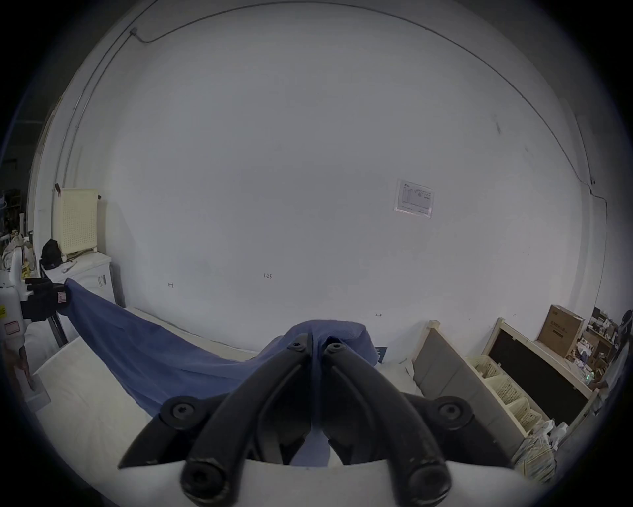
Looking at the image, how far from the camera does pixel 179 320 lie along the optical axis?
96.5 cm

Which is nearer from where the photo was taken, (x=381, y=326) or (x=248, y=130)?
(x=248, y=130)

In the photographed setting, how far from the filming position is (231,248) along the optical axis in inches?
35.01

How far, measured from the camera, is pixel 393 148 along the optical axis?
2.634 ft

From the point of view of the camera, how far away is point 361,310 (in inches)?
37.29

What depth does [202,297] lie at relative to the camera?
93.4 cm

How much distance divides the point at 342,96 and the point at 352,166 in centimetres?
41.7

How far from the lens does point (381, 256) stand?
90.0 cm

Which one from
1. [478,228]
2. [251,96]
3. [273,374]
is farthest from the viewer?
[478,228]

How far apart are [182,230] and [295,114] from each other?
868 mm

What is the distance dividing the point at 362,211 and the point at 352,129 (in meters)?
0.425

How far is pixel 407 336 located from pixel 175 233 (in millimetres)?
1502

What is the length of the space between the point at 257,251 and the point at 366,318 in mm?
671

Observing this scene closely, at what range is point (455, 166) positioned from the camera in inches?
31.90

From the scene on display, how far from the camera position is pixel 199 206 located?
33.48 inches

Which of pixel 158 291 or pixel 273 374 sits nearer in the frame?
pixel 273 374

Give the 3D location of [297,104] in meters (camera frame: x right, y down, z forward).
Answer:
(-0.096, -0.765, 0.758)

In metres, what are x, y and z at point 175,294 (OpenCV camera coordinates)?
(-0.876, 0.253, 0.936)

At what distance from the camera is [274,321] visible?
95.3 cm

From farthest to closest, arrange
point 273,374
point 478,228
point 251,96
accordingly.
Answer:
point 478,228 > point 251,96 > point 273,374

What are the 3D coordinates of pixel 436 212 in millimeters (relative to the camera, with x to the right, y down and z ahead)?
(647, -223, 860)

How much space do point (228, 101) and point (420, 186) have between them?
3.763 feet
